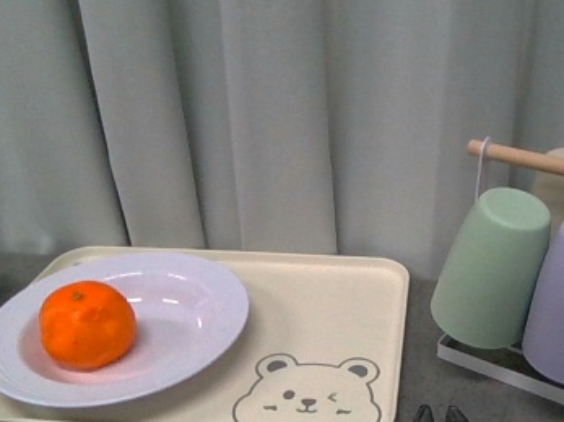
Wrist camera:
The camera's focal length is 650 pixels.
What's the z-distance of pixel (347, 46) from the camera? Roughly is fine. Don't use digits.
sixty centimetres

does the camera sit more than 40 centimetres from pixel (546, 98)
yes

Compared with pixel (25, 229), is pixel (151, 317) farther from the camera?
no

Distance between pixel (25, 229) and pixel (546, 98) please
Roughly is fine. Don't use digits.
fifty-nine centimetres

